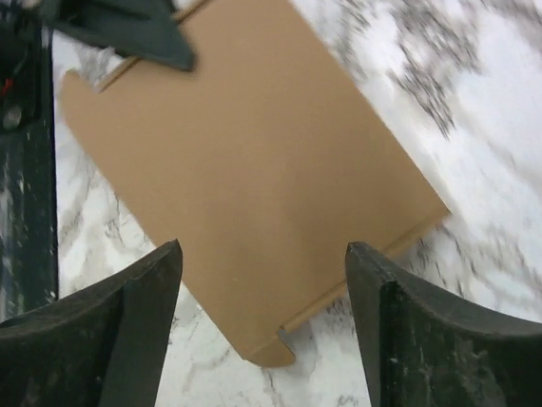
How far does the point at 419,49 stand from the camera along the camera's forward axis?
0.977 ft

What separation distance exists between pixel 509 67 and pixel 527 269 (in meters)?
0.147

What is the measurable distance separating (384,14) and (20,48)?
440mm

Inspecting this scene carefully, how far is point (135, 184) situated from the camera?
0.782 feet

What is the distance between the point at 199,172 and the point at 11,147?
0.347 metres

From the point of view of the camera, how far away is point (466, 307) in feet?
0.265

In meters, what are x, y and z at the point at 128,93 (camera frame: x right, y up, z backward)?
(-0.090, 0.070, -0.239)

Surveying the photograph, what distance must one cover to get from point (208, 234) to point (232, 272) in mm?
28

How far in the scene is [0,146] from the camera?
0.460 metres

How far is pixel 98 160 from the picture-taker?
0.239 metres

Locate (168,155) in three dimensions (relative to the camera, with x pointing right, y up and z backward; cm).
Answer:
(-6.4, 3.0, -23.7)

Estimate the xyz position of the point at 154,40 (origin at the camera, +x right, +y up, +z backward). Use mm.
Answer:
(-70, 98, -226)

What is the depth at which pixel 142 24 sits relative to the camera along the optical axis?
22.5 centimetres

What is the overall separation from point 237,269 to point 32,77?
40.9 cm

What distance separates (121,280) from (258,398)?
0.694 ft

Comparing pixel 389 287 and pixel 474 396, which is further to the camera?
pixel 389 287

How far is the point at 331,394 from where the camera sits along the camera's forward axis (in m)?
0.255

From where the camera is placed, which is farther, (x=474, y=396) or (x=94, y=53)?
(x=94, y=53)

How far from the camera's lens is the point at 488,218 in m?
0.248

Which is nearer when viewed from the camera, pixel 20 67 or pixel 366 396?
pixel 366 396

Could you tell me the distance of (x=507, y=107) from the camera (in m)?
0.262

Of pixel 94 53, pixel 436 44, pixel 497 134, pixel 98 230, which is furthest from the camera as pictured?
pixel 94 53

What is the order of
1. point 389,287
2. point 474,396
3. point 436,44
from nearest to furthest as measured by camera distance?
1. point 474,396
2. point 389,287
3. point 436,44
